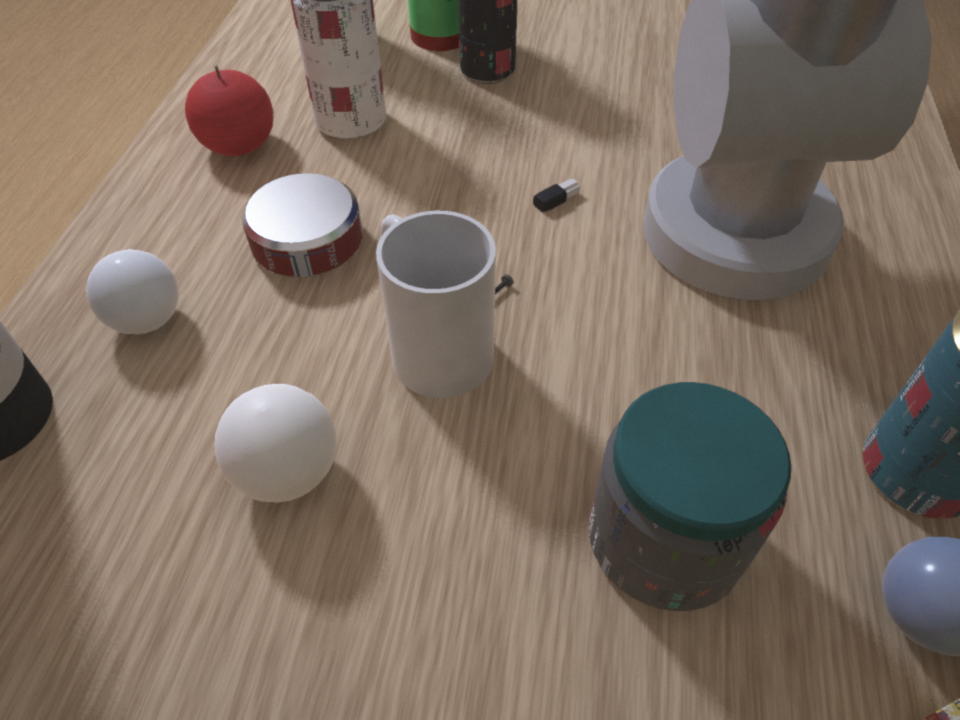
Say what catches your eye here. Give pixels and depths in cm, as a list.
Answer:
- jar [687,494]: 34.0 cm
- ball [275,443]: 39.9 cm

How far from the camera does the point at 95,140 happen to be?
1.976 m

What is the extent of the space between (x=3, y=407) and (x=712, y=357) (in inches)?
17.37

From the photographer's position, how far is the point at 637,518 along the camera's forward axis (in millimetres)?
352

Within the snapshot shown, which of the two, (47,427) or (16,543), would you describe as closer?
(16,543)

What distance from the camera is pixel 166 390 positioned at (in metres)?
0.496

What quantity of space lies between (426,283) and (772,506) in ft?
0.848

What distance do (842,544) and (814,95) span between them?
0.838ft

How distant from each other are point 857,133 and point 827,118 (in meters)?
0.026

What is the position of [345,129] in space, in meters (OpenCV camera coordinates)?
(-0.115, -0.197, 0.651)

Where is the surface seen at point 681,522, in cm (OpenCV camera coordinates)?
(8.8, 7.1, 33.3)

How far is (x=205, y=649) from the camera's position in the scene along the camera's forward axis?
0.392m

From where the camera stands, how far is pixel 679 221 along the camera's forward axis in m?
0.544

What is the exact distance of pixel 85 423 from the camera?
18.90 inches

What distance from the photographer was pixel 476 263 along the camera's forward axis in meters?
0.474

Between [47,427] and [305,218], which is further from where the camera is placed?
[305,218]

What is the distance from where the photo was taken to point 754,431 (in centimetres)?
36.1

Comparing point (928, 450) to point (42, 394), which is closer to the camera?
point (928, 450)
